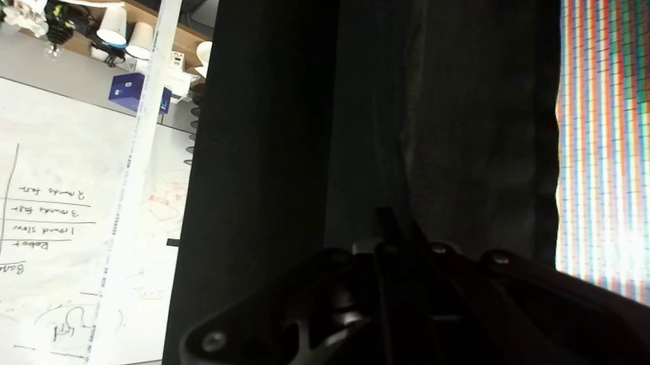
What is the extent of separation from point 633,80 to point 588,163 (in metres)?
0.335

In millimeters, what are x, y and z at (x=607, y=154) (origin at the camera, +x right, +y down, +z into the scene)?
(1063, -114, 1414)

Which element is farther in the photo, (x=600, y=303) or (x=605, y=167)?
(x=605, y=167)

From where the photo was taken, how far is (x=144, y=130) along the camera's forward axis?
618mm

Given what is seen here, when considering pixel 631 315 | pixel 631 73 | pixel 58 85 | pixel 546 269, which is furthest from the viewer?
pixel 58 85

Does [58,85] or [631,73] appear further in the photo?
[58,85]

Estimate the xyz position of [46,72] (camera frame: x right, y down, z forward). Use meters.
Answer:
(-1.224, -0.490, 1.633)

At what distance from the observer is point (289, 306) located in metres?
0.097

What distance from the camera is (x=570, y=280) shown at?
0.359 feet

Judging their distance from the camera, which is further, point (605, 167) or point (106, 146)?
point (106, 146)

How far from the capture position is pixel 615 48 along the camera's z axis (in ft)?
4.721

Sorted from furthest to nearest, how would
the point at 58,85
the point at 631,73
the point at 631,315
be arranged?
the point at 58,85
the point at 631,73
the point at 631,315

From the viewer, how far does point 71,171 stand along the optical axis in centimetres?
176.3

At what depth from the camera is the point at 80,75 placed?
1.720 m

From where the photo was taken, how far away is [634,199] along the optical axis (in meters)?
1.359

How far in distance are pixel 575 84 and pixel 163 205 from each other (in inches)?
80.16

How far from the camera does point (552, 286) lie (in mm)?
106

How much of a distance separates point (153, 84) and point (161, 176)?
1.554 m

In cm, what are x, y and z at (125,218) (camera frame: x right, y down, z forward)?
(-30.9, 5.3, 57.4)

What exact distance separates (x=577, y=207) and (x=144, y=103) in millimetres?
1561

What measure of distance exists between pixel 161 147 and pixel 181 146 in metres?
0.113

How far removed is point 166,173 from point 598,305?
2.209m

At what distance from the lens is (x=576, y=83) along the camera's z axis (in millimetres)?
1502
